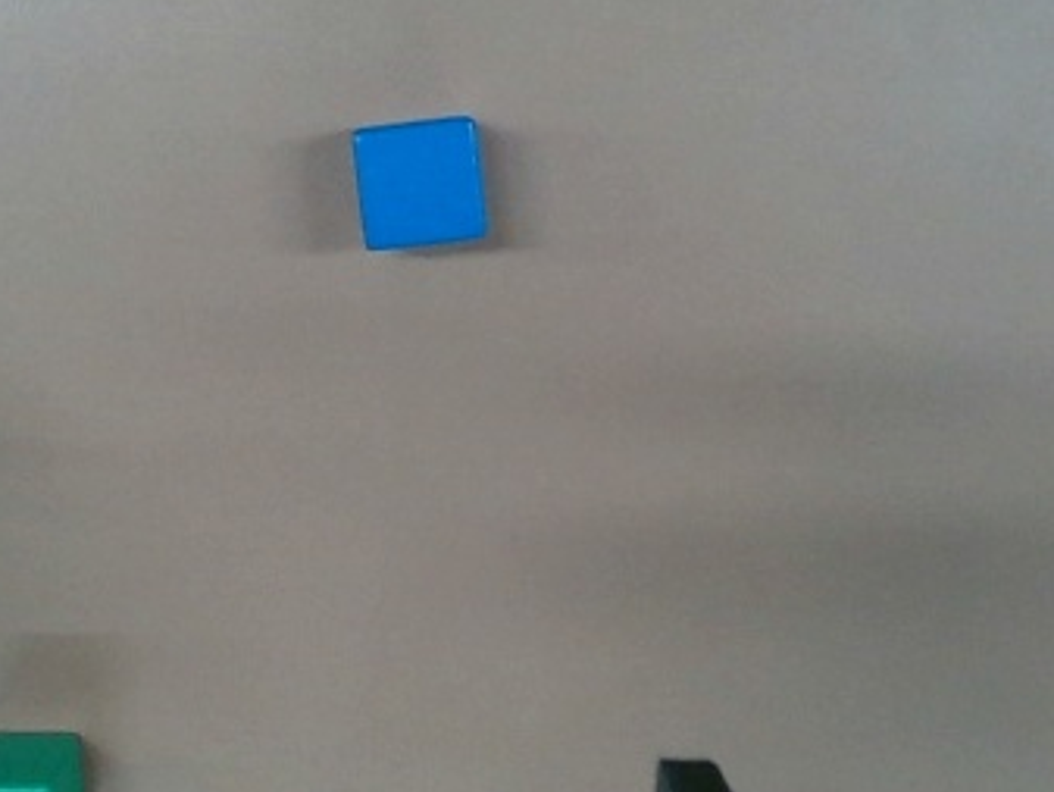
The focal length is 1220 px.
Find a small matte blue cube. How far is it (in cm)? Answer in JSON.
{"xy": [417, 170], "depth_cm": 48.9}
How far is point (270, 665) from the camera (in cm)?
59.2
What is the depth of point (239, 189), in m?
0.543
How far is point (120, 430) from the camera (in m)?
0.567
